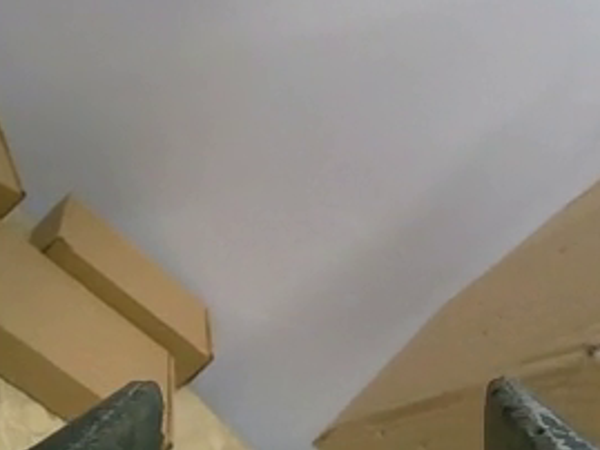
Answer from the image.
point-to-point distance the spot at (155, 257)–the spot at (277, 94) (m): 0.209
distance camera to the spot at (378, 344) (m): 0.891
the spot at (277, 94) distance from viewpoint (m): 0.861
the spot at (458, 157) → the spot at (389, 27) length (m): 0.142
